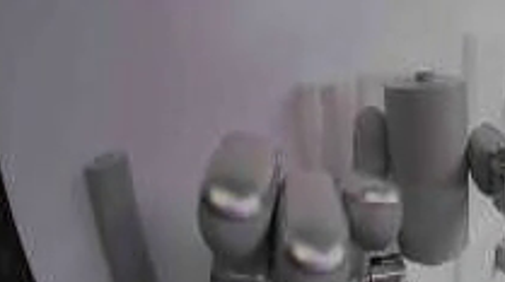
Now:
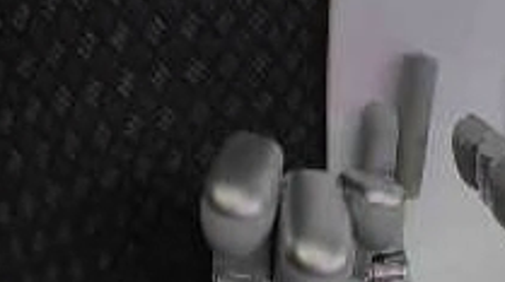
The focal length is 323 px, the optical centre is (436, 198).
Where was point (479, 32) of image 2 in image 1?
[226, 79]
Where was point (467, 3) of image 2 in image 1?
[196, 48]
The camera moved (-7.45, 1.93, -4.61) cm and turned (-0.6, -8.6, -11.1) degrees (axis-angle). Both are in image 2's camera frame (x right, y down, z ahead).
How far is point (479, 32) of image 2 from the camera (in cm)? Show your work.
Same point in image 1: (226, 79)
Lens distortion: too large to triangulate
Depth by eye: about 15.5 cm
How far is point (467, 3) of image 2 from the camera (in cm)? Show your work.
Same point in image 1: (196, 48)
Lens distortion: too large to triangulate
Depth by eye: about 14.5 cm
